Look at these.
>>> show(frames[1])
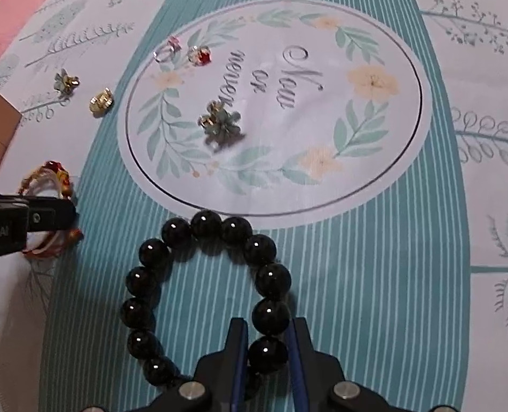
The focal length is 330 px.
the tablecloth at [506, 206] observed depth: 5.4 inches
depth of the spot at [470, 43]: 7.4 inches
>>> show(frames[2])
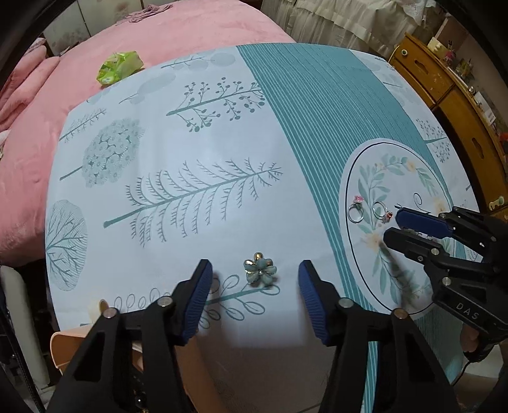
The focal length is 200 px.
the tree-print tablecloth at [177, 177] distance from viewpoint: 6.0 inches
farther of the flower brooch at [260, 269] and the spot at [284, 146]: the spot at [284, 146]
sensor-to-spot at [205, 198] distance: 5.9 inches
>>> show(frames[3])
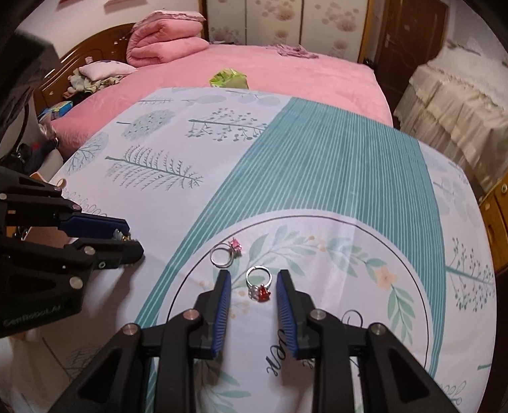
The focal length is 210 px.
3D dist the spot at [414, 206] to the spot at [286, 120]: 7.4 inches
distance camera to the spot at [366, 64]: 70.2 inches
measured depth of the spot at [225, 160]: 7.8 inches
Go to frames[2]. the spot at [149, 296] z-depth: 4.9 inches
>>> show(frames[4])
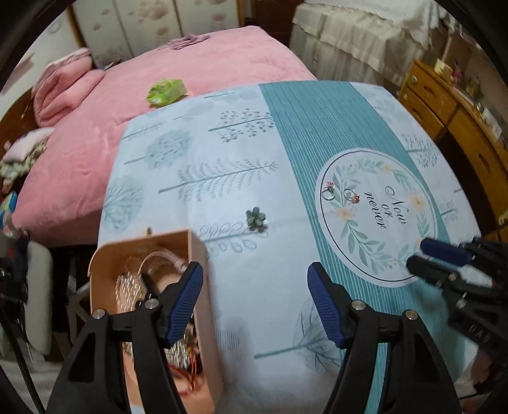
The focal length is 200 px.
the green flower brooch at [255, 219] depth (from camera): 8.5 inches
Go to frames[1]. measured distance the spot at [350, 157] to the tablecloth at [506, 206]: 3.7 inches
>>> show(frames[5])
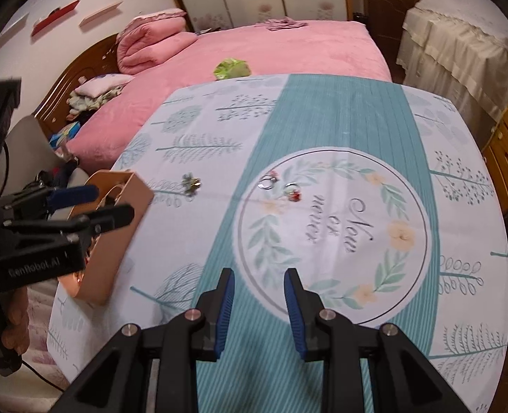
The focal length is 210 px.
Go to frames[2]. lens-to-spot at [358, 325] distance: 2.4 inches
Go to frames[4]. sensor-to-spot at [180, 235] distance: 6.6 inches
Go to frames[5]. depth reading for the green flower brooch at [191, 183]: 9.8 inches
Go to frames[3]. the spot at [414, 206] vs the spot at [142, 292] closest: the spot at [142, 292]
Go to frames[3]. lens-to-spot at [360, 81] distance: 33.0 inches
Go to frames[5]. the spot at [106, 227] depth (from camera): 4.7 inches
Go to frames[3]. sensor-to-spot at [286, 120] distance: 9.9 inches
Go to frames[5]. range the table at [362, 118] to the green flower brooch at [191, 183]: 10.0 inches
